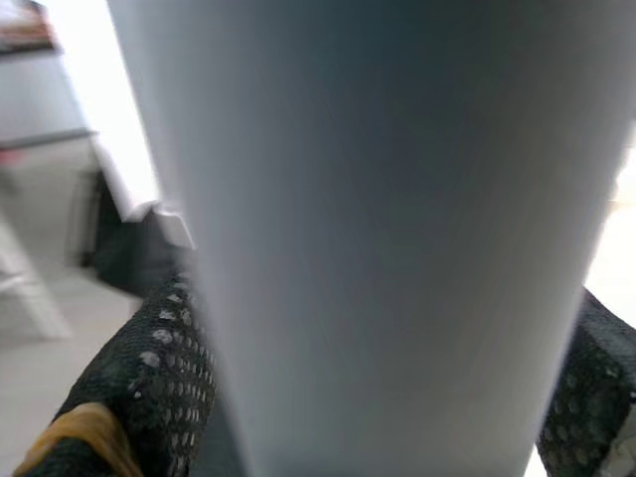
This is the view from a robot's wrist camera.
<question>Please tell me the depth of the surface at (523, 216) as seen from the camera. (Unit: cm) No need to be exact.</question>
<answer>5</answer>
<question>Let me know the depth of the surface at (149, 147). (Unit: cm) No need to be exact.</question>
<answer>5</answer>
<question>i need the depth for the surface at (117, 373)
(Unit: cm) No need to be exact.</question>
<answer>6</answer>
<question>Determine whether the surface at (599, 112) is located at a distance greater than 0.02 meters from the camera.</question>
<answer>Yes.</answer>
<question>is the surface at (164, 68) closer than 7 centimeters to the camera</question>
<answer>Yes.</answer>
